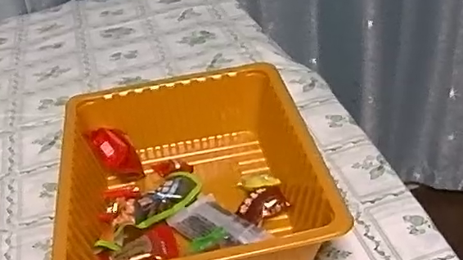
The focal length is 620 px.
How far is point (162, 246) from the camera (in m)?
0.47
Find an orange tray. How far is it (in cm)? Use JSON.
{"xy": [235, 124], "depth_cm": 63.4}
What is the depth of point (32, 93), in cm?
75.9
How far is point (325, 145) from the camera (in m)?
0.60
